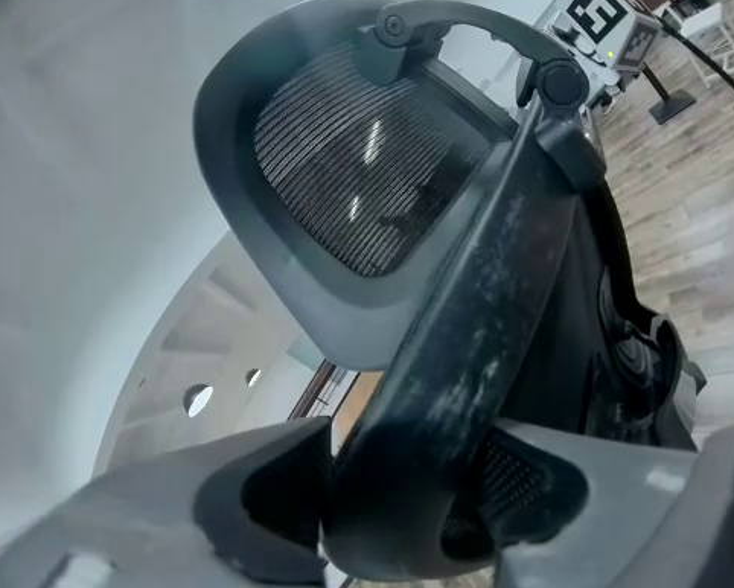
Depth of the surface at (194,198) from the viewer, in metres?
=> 1.61
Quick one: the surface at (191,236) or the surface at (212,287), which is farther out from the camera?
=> surface at (212,287)
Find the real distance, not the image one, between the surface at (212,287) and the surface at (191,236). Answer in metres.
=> 3.41
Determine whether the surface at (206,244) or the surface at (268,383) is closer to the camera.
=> surface at (206,244)
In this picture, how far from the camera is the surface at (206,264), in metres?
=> 1.57
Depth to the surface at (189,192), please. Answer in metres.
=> 1.61
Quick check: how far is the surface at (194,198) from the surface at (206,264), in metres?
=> 0.60
